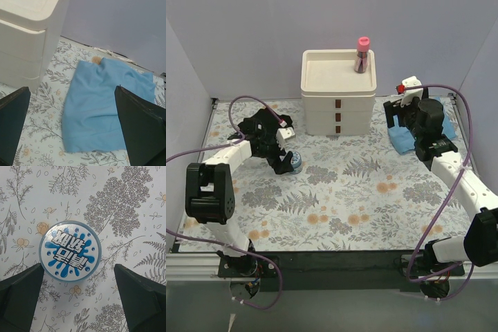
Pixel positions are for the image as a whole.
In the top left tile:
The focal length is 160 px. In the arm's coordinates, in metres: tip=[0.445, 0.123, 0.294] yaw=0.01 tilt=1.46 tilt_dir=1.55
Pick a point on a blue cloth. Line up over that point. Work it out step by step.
Blue cloth: at (102, 104)
Where the gripper would land: (44, 140)
Gap right in the image ≈ 0.139 m
Gap up in the image ≈ 0.091 m
Image right, in the arm's axes = (cos(yaw), sin(yaw)) = (cos(0.01), sin(0.01)) = (1.000, 0.010)
Image up, in the arm's axes = (-sin(yaw), cos(yaw)) = (-0.010, 1.000)
Move = gap right × image right + gap up × image up = 0.139 × (1.000, 0.010) + 0.091 × (-0.010, 1.000) = (0.138, 0.092) m
Target = tip + move = (0.445, 0.123) + (0.138, 0.092) = (0.583, 0.215) m
Distance to move = √(0.138² + 0.092²) = 0.166 m
Lined up before the move (within 0.02 m)? 0.166 ≥ 0.02, so no
